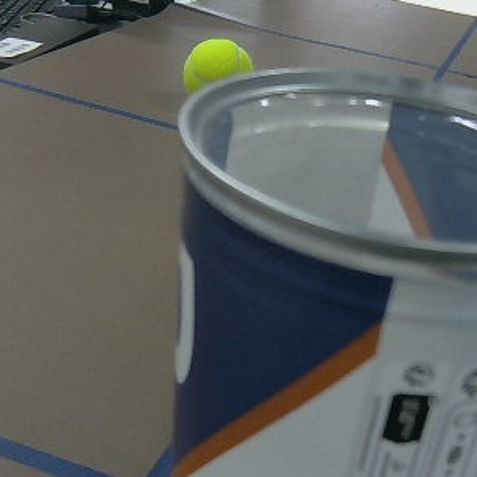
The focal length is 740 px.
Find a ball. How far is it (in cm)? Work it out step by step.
Location: (216, 59)
Edges: (182, 72), (245, 49)
Apparent size = √((245 − 182)² + (72 − 49)²) = 67 px
Physical size ≈ 6.5 cm
Depth = focal length × physical size / apparent size = 740 × 6.5 / 67 = 71.8 cm
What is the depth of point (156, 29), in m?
0.956
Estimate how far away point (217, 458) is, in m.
0.133
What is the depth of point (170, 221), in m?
0.532
